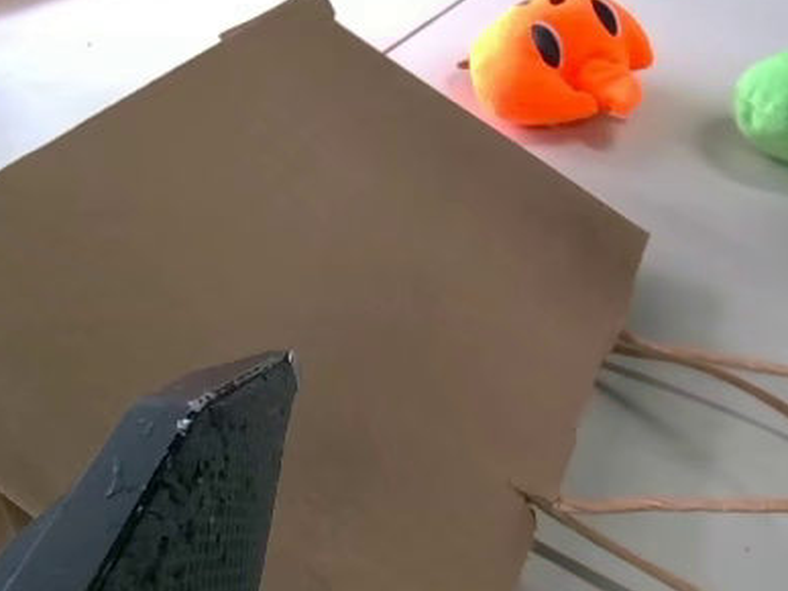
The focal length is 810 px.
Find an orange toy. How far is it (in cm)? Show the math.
Position in the image: (560, 60)
Opposite edges: (470, 67), (648, 43)
Size in pixels = sqrt((648 - 470)**2 + (67 - 43)**2) = 180 px
Physical size ~ 8.8 cm
Distance = focal length * physical size / size in pixels = 810 * 8.8 / 180 = 39.6 cm
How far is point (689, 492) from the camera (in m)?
0.234
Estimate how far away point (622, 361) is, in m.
0.273
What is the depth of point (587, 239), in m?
0.286
